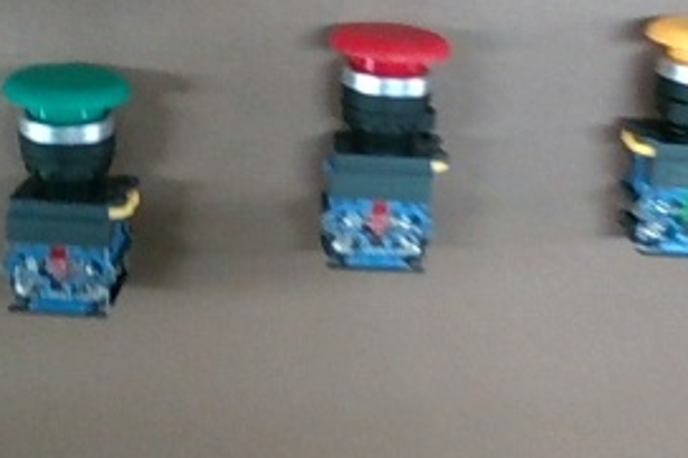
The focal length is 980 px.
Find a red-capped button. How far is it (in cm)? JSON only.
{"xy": [395, 51], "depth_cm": 30.2}
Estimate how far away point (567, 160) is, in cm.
34.7
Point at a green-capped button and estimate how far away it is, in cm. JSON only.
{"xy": [64, 92], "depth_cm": 30.0}
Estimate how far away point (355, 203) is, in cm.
31.6
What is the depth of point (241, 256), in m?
0.35
